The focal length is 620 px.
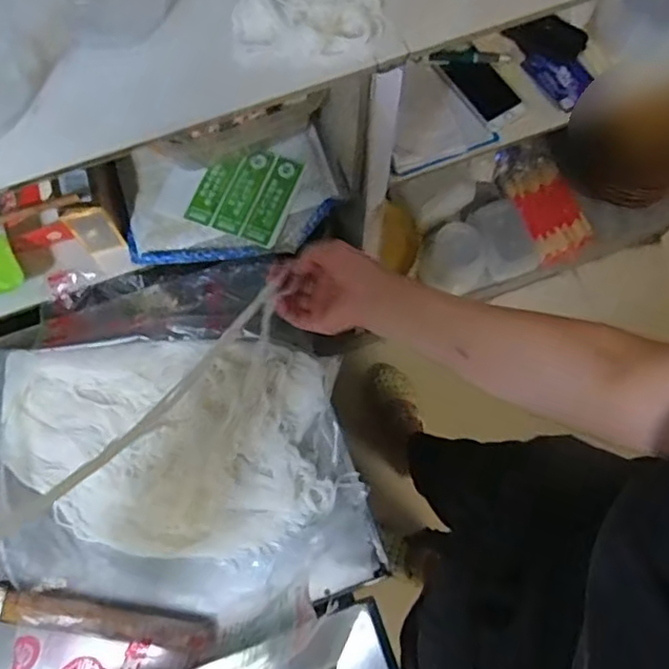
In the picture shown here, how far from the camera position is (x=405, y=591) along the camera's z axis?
0.95m

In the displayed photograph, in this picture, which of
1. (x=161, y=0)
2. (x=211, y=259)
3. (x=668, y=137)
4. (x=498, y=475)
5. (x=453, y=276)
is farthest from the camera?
(x=453, y=276)

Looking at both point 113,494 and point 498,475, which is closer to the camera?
point 113,494

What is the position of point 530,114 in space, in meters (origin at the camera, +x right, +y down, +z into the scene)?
(0.248, -0.278, 0.794)

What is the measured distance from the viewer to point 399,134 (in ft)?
2.52

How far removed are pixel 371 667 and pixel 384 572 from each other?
113mm

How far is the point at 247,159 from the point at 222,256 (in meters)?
0.13

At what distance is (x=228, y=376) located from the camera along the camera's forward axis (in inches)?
26.59

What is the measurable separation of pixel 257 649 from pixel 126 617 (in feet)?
0.51

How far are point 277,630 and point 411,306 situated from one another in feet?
1.06

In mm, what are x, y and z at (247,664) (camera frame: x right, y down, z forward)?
(-77, 293, 545)

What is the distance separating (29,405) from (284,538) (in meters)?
0.32

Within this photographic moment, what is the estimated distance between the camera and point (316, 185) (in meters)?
0.76

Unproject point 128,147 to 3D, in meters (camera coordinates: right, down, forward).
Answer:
(-0.172, -0.156, 0.521)

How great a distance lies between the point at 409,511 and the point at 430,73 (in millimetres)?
863

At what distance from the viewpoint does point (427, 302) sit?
0.52 m

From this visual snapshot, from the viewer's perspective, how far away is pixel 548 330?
0.45m

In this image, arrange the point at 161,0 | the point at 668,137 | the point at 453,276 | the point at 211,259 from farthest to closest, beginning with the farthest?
the point at 453,276 > the point at 668,137 > the point at 211,259 > the point at 161,0

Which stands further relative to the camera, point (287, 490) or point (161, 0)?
point (287, 490)

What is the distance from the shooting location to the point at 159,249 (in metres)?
0.73

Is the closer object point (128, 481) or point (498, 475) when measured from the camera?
point (128, 481)

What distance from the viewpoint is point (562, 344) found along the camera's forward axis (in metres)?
0.44

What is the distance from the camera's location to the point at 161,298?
747 mm
